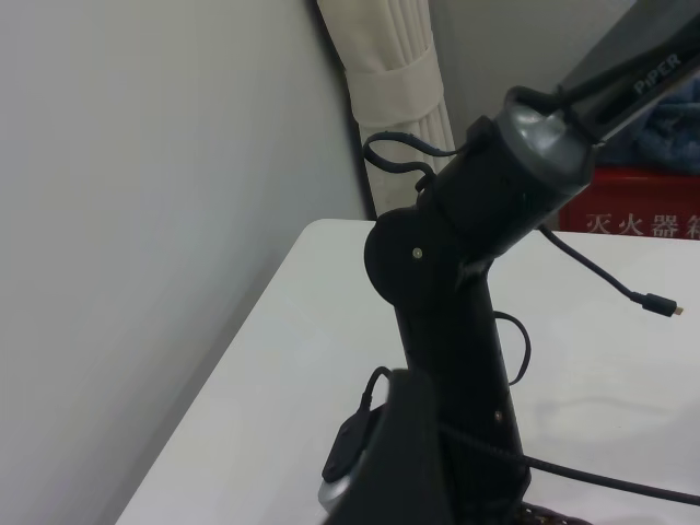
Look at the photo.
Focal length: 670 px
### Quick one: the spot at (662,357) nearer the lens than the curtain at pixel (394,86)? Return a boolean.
True

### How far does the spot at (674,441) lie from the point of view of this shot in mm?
Approx. 667 millimeters

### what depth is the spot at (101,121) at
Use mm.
Approx. 762 millimeters

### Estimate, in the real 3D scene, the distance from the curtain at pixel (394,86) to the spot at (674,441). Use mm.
Approx. 903 millimeters

